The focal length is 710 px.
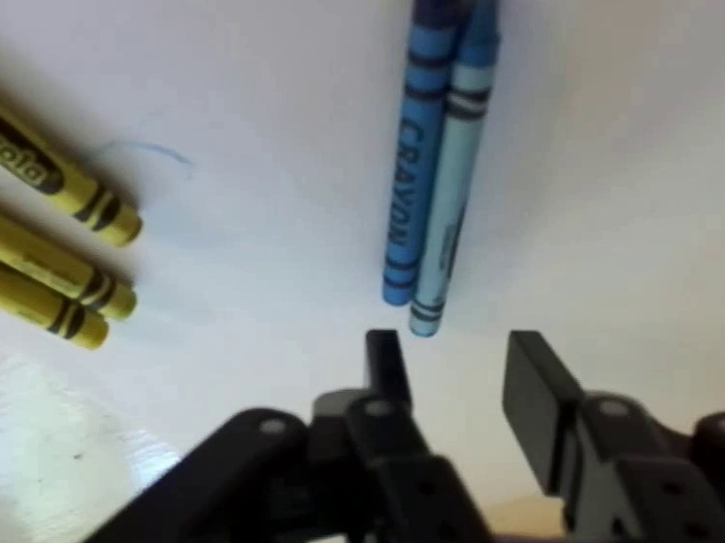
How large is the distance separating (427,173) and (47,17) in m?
0.074

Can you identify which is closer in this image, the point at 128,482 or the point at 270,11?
the point at 270,11

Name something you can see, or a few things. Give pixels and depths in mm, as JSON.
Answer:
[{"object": "blue crayon", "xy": [417, 145], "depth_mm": 138}, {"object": "paper", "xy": [619, 204], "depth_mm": 168}]

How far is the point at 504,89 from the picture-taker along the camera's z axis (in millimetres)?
142

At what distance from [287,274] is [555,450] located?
2.90 inches

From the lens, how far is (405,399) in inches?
5.27

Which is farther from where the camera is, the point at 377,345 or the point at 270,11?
the point at 377,345

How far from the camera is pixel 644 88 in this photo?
146mm

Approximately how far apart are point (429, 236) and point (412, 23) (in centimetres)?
4.9

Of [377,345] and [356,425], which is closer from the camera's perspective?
[356,425]

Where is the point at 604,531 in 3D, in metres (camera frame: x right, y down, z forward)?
(0.036, 0.039, 0.107)

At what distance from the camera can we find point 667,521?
0.299 feet

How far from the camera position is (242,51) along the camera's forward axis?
0.129m

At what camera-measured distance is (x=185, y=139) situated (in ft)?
0.462

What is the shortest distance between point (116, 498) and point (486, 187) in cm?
17.7

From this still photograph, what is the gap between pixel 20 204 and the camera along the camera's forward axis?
14.8cm

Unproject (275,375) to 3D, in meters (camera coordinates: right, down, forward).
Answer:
(-0.025, 0.030, 0.203)

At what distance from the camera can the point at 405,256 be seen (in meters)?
0.161
